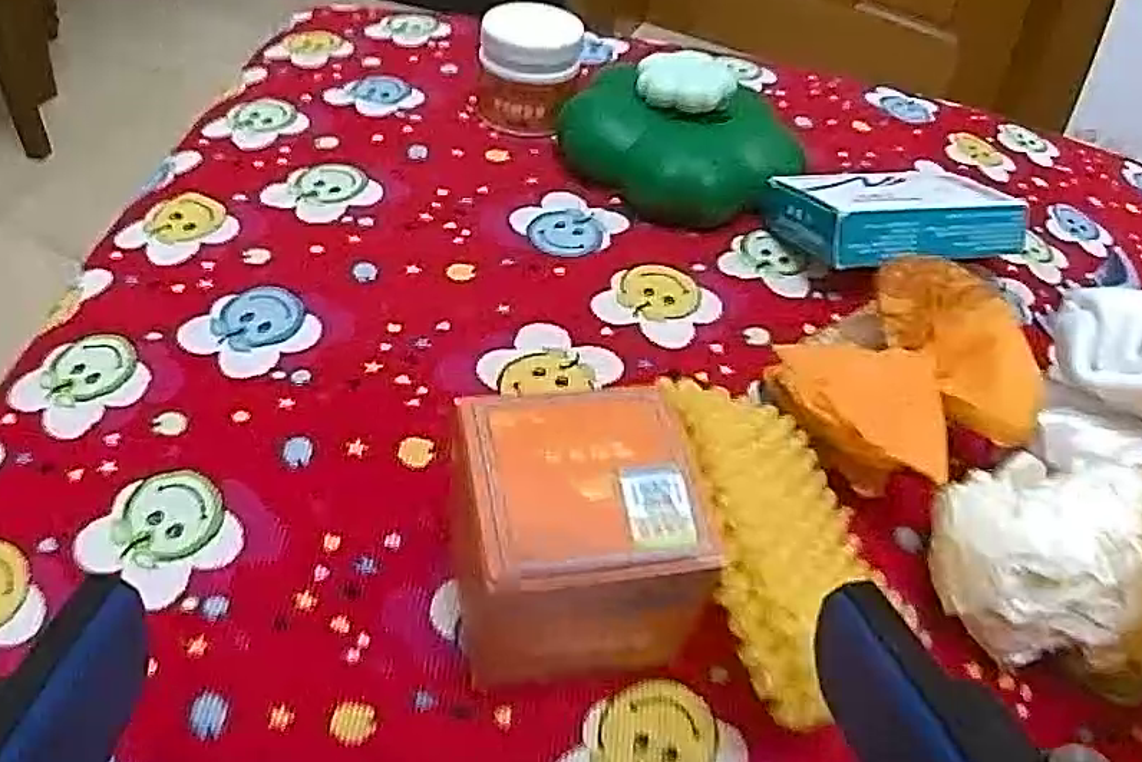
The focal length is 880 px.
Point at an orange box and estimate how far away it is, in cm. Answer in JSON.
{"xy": [581, 517], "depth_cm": 15.2}
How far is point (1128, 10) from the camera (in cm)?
113.3
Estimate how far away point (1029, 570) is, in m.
0.163
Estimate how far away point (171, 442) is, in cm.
21.7
